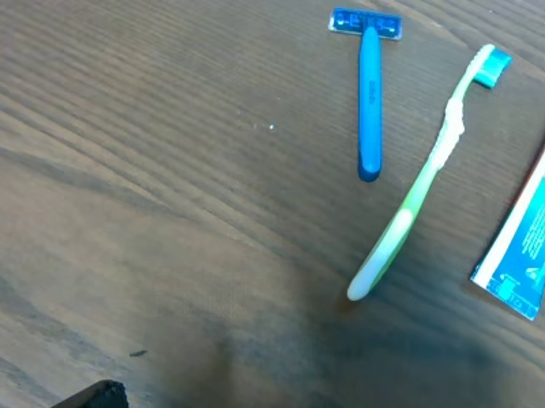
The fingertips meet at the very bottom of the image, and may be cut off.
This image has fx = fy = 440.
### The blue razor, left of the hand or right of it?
right

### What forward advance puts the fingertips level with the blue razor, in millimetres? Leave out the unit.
216

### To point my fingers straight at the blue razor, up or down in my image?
up

